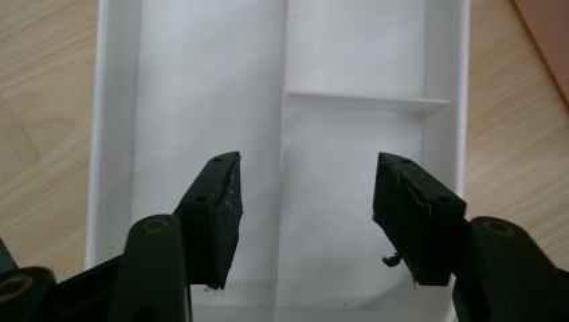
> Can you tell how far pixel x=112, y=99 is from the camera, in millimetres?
130 mm.
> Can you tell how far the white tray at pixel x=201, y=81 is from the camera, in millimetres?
147 mm.
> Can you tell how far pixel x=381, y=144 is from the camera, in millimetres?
151 mm.
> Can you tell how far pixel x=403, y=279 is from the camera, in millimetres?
149 mm.
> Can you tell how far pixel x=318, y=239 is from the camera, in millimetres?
148 mm.
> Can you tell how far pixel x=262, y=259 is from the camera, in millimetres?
147 mm.
